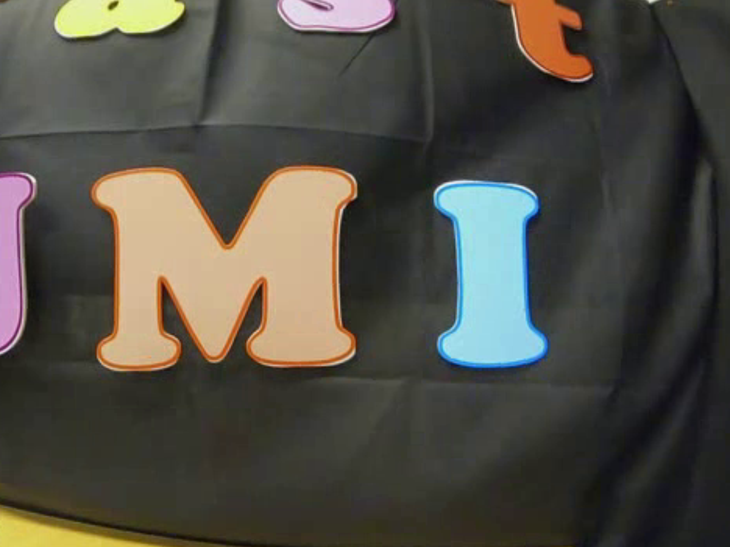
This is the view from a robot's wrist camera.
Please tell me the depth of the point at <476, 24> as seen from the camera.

77.7cm

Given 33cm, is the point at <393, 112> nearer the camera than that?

no

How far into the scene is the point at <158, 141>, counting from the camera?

68.5cm

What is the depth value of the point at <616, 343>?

70.1cm

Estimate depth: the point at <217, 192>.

68.0cm

